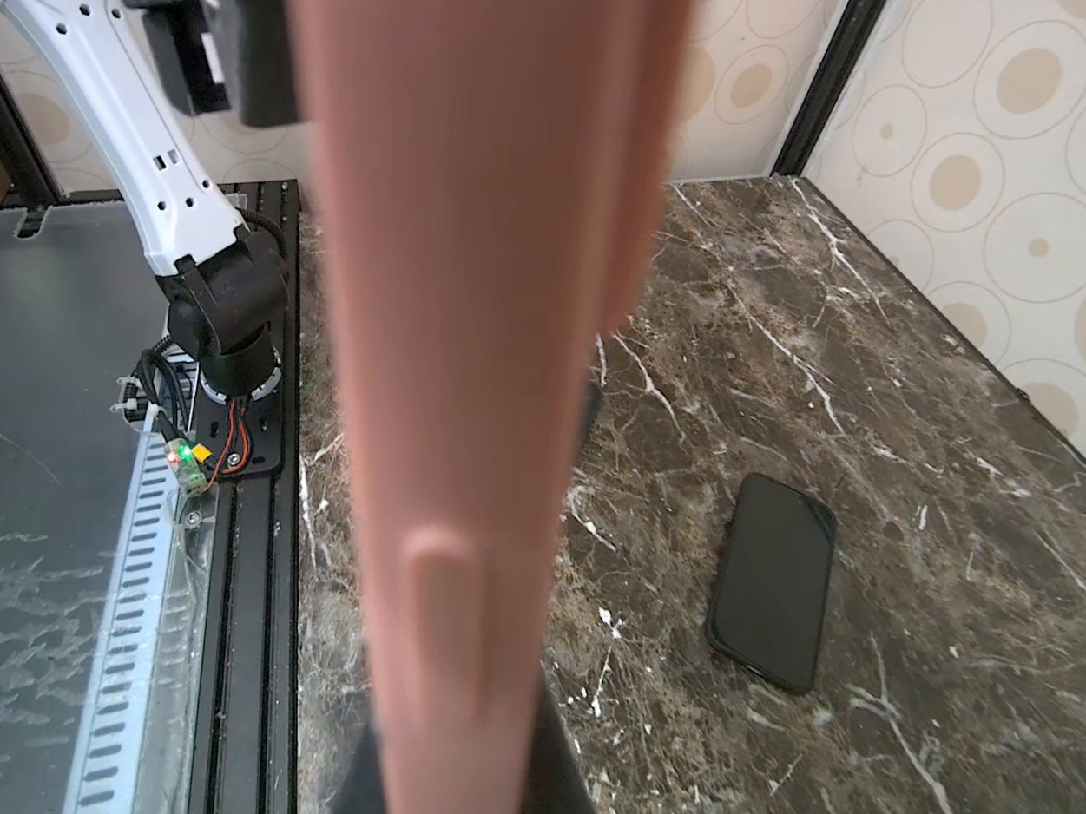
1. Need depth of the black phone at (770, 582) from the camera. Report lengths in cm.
44.0 centimetres
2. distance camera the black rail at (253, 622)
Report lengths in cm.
40.7 centimetres
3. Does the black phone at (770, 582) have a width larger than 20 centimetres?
no
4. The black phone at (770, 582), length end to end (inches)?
5.9 inches
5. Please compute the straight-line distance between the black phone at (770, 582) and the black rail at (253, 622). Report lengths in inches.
15.0 inches
